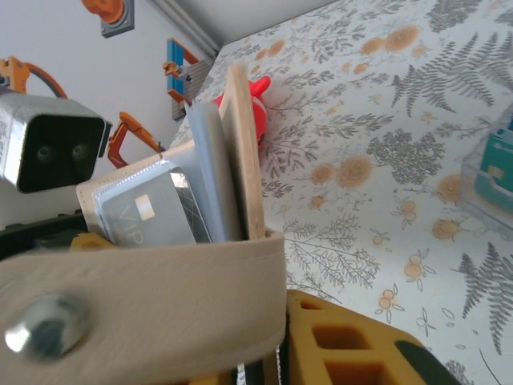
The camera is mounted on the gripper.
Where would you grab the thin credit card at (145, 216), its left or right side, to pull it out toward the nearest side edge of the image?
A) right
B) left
B) left
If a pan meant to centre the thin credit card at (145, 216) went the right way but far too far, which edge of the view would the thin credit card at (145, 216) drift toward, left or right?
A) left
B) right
B) right
